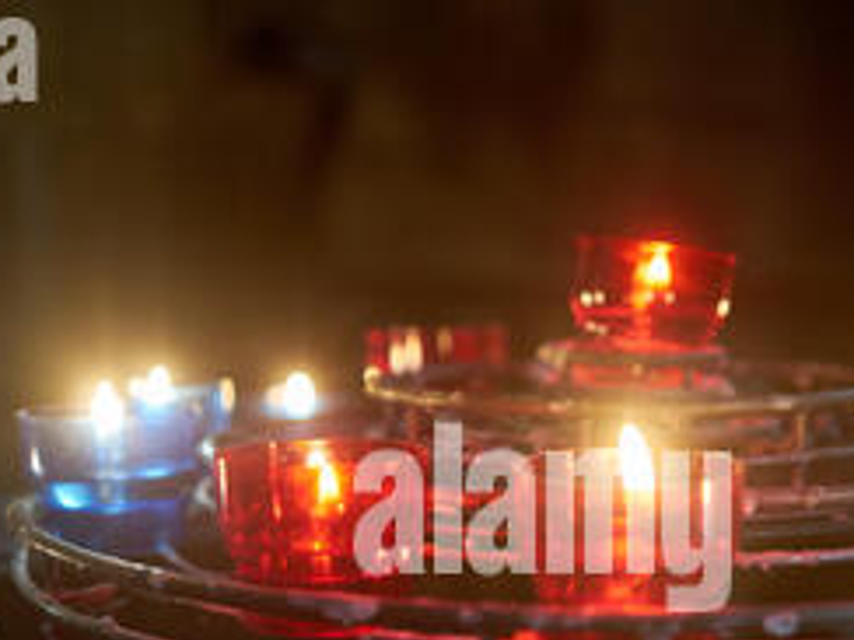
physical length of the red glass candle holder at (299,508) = 5.1 centimetres
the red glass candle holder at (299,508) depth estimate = 52.6 centimetres
